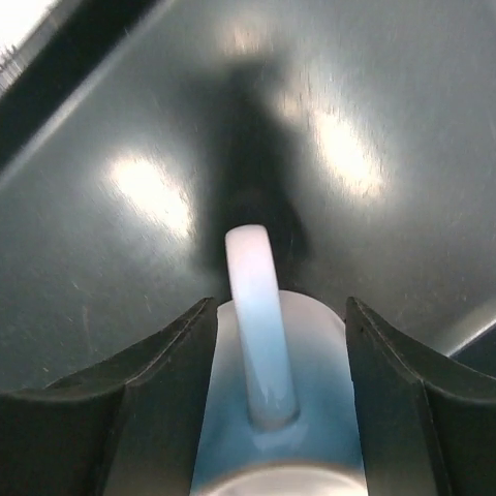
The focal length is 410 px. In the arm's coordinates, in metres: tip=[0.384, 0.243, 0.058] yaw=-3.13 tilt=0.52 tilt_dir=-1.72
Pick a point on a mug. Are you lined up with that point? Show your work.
Mug: pixel (276, 413)
Spot straight below the gripper: (280, 304)
Error right in the picture ≈ -0.004 m
Error up in the picture ≈ -0.013 m
Picture right, in the arm's axes = (cos(yaw), sin(yaw)) = (cos(-3.13), sin(-3.13)) = (-1.000, -0.012)
Picture up, in the arm's axes = (-sin(yaw), cos(yaw)) = (0.012, -1.000)
Move = error right · picture right + error up · picture up = -0.004 · (-1.000, -0.012) + (-0.013) · (0.012, -1.000) = (0.004, 0.013) m
Target = tip + move = (0.384, 0.243) + (0.004, 0.013) = (0.388, 0.256) m
Length of the move = √(0.004² + 0.013²) = 0.014 m
Lined up (within 0.02 m)? 0.014 < 0.02, so yes
